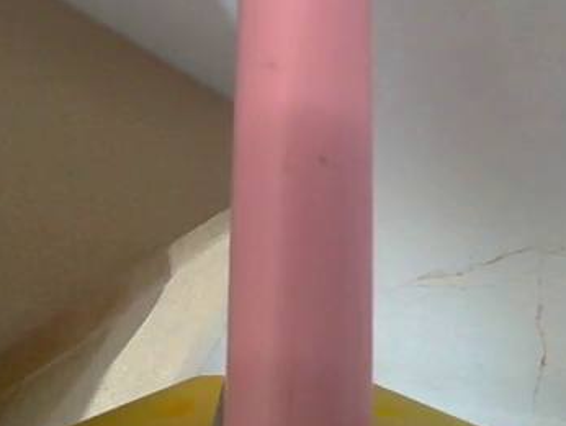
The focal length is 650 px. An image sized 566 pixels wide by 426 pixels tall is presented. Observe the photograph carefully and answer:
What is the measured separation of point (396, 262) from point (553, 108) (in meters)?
0.06

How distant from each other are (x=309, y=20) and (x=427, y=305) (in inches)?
6.09

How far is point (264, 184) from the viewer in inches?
2.39

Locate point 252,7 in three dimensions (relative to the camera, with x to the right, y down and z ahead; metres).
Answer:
(-0.003, -0.020, 0.063)

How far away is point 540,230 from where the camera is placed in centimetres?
19.0

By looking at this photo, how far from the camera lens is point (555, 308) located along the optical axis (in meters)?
0.19

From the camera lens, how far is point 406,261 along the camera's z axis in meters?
0.20

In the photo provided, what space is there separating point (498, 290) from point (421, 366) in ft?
0.11

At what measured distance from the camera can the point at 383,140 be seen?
0.20 meters

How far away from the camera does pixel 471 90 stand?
0.19 metres

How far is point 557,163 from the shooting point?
0.609 ft

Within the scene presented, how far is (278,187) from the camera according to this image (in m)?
0.06

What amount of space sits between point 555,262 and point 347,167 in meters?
0.15

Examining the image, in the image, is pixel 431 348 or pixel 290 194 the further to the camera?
pixel 431 348

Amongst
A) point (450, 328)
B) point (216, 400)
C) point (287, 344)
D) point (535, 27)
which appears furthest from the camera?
point (450, 328)

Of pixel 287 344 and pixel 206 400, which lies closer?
pixel 287 344

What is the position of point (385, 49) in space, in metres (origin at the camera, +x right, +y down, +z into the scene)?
(0.031, -0.049, 0.191)

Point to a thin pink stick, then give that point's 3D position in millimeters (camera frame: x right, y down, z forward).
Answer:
(301, 117), at (2, -9, 61)
